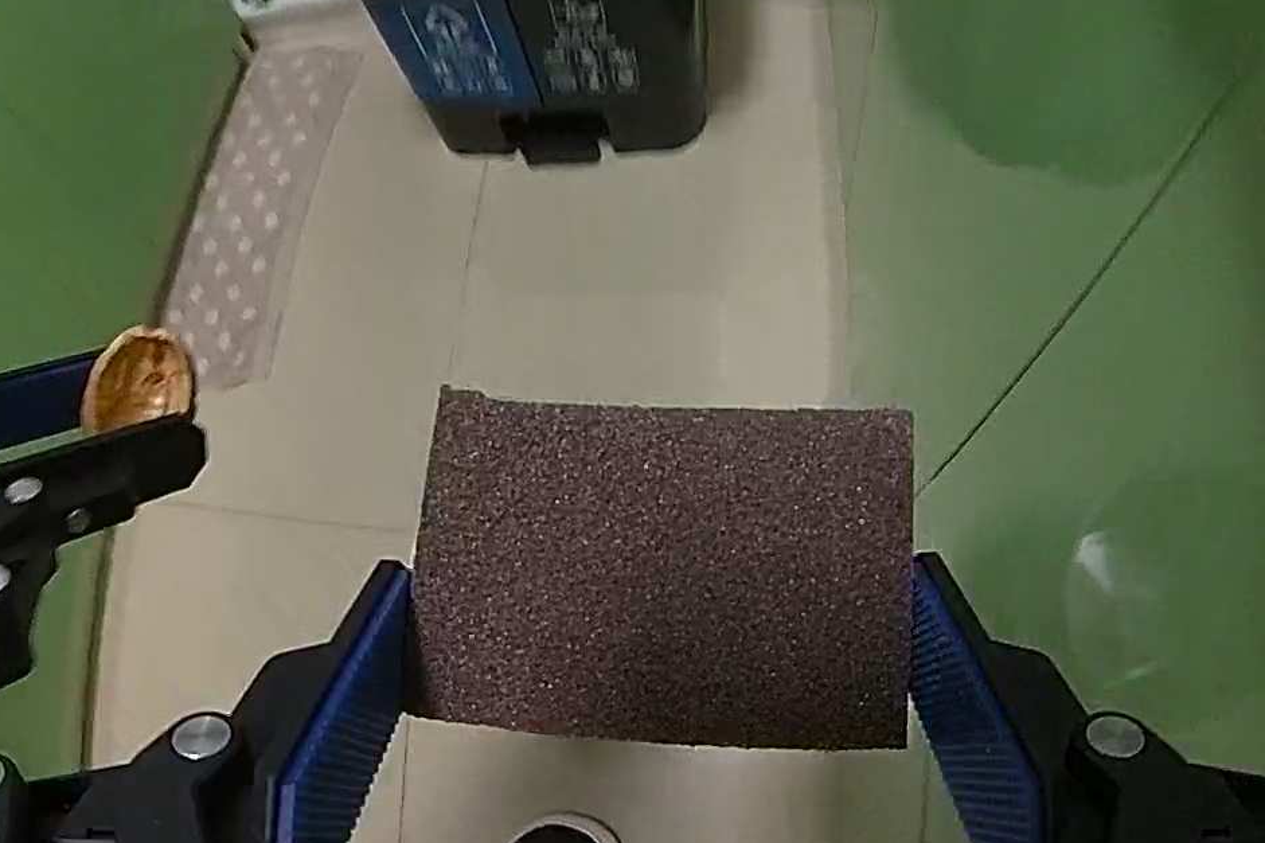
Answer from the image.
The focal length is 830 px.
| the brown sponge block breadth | 5 cm |
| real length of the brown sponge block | 7 cm |
